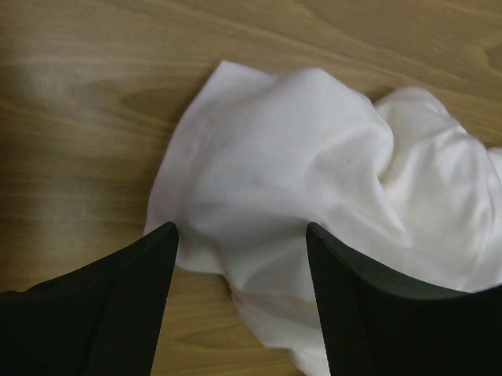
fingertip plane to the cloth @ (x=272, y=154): 2.2 cm.
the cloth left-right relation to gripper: Right.
